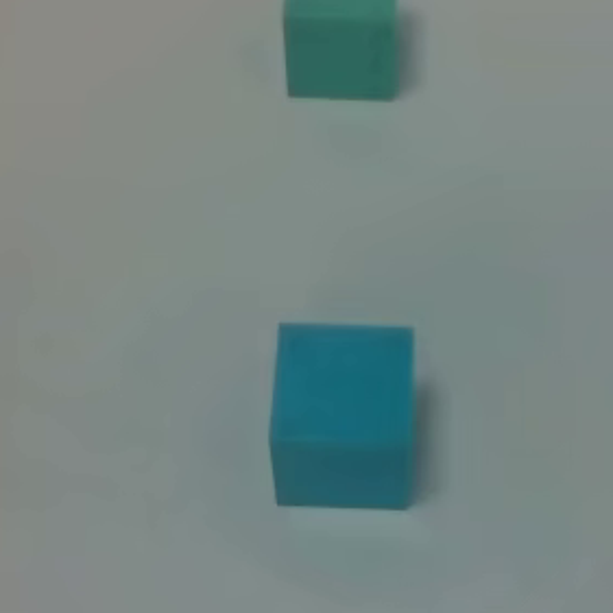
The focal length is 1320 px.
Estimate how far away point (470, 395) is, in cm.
42.9
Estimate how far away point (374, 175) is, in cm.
48.5
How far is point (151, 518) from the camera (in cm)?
40.0
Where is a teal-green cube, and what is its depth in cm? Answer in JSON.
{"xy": [345, 18], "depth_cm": 47.5}
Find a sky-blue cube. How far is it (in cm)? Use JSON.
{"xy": [345, 415], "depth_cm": 37.5}
